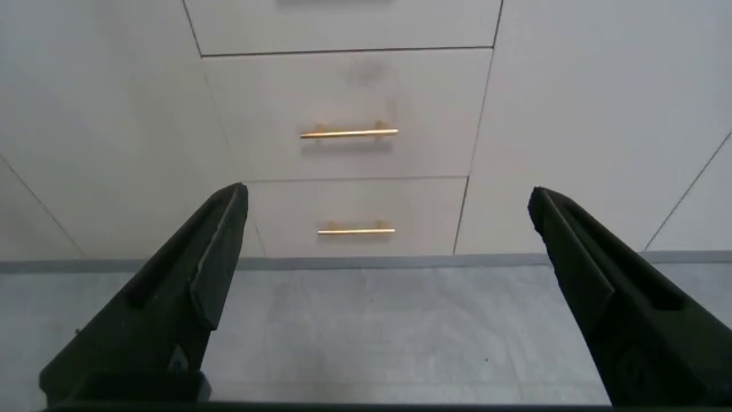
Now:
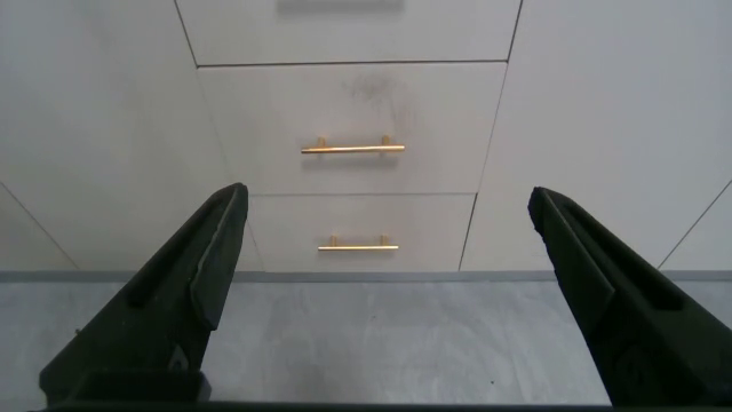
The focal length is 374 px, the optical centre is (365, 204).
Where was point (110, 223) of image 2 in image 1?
[117, 212]
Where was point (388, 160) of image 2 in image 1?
[383, 144]
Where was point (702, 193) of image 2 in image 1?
[684, 174]
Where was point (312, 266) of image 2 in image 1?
[312, 252]
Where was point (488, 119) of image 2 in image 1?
[477, 103]
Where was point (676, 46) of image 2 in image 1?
[650, 30]
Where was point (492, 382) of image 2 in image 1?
[487, 360]
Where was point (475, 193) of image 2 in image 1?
[466, 177]
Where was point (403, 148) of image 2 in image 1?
[396, 131]
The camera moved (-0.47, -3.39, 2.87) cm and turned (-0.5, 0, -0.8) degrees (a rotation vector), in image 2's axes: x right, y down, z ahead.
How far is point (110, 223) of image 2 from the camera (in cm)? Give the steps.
In image 1: (117, 212)
Lens distortion: small
Without the rotation = (117, 212) rotated by (0.5, 0, 0.8) degrees = (117, 205)
Shift in y = 205 − 223 = -18 px
Pixels from centre = 205 − 204 = 1 px
Depth = (focal length × move down − pixels from centre × move ahead) ÷ shift = (374 × (-3.39) − 1 × 2.87) ÷ (-18) = (-1267.86 − 2.87) ÷ (-18) = -1270.73 ÷ (-18) = 70.6 cm
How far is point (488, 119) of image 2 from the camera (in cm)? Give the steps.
In image 1: (477, 103)
Lens distortion: small
Without the rotation = (477, 103) rotated by (0.5, 0, 0.8) degrees = (479, 101)
Shift in y = 101 − 119 = -18 px
Pixels from centre = 101 − 204 = -103 px
Depth = (focal length × move down − pixels from centre × move ahead) ÷ shift = (374 × (-3.39) − (-103) × 2.87) ÷ (-18) = (-1267.86 − (-295.61)) ÷ (-18) = -972.25 ÷ (-18) = 54.0 cm
